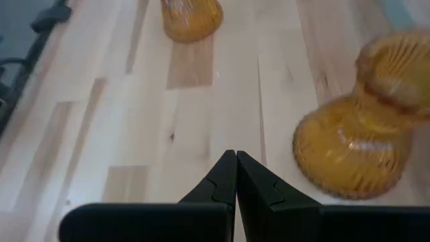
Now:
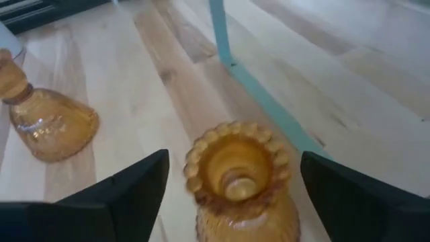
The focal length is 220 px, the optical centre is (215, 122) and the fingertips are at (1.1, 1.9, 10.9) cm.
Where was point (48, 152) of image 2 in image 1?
[177, 32]
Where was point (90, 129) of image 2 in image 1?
[212, 24]
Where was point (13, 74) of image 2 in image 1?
out of view
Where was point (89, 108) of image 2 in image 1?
[217, 2]
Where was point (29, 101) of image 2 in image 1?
out of view
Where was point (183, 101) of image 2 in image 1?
[312, 20]
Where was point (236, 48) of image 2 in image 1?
out of view
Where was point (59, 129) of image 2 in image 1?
[192, 13]
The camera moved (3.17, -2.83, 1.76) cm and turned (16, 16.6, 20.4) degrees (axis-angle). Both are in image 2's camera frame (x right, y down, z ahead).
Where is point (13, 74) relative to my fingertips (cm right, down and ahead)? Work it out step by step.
In image 1: out of view, so can't triangulate
Estimated depth ≈ 16.6 cm
Right of the camera = (x - centre x) × depth / focal length = (13 - 215) × 16.6 / 220 = -15.2 cm
Down from the camera = (y - centre y) × depth / focal length = (74 - 122) × 16.6 / 220 = -3.6 cm
From the fingertips = (right, down, depth) - fingertips = (-15.2, -3.6, 16.6) - (1.1, 1.9, 10.9) = (-16.3, -5.5, 5.7) cm
Would the fingertips close on that exact spot? no
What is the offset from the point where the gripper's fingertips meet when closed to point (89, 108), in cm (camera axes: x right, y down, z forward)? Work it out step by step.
In image 1: (217, 2)
Lens distortion: small
Corrected for the turn = (217, 2) rotated by (-16, -16.6, -20.4) degrees = (125, 85)
Disparity in x = 125 - 89 = 36 px
Pixels from centre = 125 - 215 = -90 px
Depth = (focal length × move right - pixels from centre × move ahead) / disparity = (220 × 3.17 - (-90) × 1.76) / 36 = (697.4 - (-158.4)) / 36 = 855.8 / 36 = 23.8 cm
Right of the camera ≈ -13.8 cm
Down from the camera ≈ -1.5 cm
From the fingertips = (right, down, depth) - fingertips = (-13.8, -1.5, 23.8) - (1.1, 1.9, 10.9) = (-14.9, -3.4, 12.9) cm
Would the fingertips close on that exact spot? no
